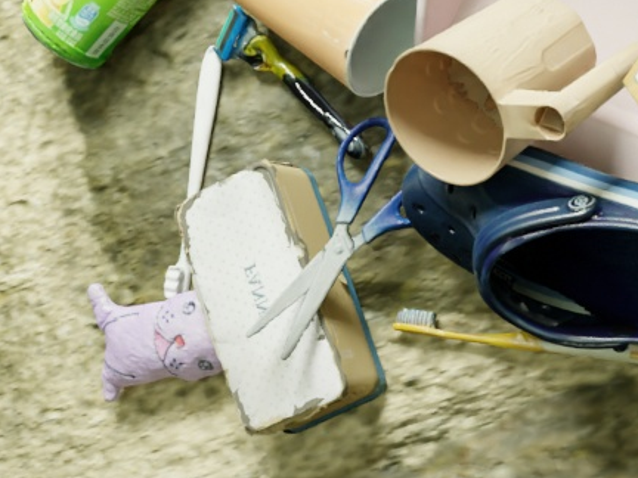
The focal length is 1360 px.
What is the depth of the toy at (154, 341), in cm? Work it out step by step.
Edges: (103, 365), (221, 366)
Actual span parallel to the image plane ≈ 8.1 cm
Apparent span = √((221 − 103)² + (366 − 365)²) = 118 px
Distance from the camera = focal length × actual span / apparent span = 1360 × 8.1 / 118 = 93.4 cm
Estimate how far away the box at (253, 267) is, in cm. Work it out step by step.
Edges: (230, 174), (317, 422)
Actual span parallel to the image plane ≈ 17.3 cm
Apparent span = √((317 − 230)² + (422 − 174)²) = 263 px
Distance from the camera = focal length × actual span / apparent span = 1360 × 17.3 / 263 = 89.5 cm
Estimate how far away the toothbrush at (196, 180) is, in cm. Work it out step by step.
Edges: (211, 47), (173, 297)
Actual span parallel to the image plane ≈ 17.8 cm
Apparent span = √((211 − 173)² + (297 − 47)²) = 253 px
Distance from the camera = focal length × actual span / apparent span = 1360 × 17.8 / 253 = 95.7 cm
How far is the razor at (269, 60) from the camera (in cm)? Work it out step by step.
Edges: (222, 25), (364, 158)
Actual span parallel to the image plane ≈ 13.3 cm
Apparent span = √((364 − 222)² + (158 − 25)²) = 195 px
Distance from the camera = focal length × actual span / apparent span = 1360 × 13.3 / 195 = 92.8 cm
